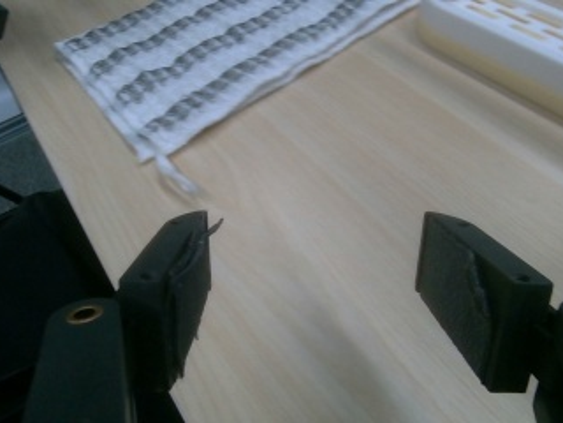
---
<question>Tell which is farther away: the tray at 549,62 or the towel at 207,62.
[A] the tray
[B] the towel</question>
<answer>B</answer>
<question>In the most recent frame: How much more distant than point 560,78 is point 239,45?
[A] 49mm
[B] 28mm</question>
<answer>A</answer>
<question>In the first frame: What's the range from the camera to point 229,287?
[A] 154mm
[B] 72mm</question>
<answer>A</answer>
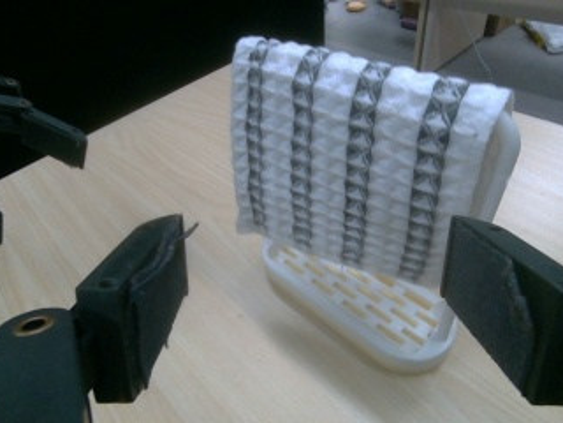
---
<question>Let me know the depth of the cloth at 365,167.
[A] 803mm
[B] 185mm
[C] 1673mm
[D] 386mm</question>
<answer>B</answer>
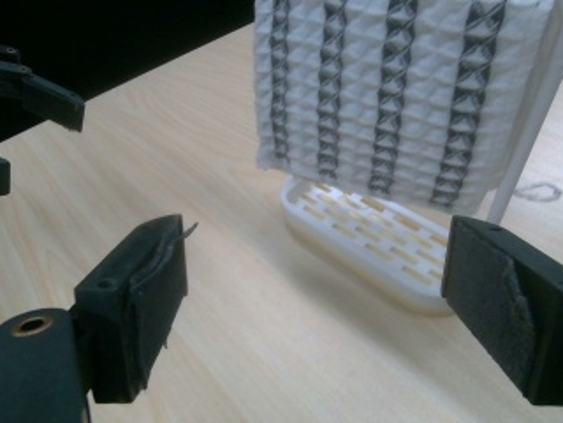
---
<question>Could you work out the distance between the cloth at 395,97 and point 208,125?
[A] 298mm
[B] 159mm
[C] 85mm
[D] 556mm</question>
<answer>A</answer>
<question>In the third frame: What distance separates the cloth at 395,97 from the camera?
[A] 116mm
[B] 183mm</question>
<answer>B</answer>
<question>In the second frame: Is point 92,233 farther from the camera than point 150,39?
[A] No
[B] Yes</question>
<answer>A</answer>
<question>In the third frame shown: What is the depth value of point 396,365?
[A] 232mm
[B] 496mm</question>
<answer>A</answer>
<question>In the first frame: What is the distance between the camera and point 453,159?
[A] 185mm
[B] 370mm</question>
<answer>A</answer>
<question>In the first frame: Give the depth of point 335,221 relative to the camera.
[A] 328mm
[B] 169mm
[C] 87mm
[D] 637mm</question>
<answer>B</answer>
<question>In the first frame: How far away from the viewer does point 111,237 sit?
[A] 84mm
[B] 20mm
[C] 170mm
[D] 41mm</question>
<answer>C</answer>
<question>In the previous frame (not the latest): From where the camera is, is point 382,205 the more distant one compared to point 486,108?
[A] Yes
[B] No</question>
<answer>A</answer>
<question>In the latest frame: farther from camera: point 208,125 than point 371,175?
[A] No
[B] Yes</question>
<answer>B</answer>
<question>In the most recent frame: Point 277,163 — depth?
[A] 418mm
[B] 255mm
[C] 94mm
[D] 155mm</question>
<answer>B</answer>
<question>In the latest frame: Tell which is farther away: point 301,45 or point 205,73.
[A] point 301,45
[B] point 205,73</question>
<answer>B</answer>
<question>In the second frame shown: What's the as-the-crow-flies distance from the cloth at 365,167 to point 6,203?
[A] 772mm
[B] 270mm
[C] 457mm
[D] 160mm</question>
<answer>C</answer>
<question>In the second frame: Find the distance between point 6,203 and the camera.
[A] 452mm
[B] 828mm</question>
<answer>A</answer>
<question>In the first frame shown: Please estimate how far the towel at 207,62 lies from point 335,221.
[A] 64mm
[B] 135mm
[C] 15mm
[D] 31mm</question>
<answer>B</answer>
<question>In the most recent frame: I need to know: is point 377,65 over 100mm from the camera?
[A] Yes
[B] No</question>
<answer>A</answer>
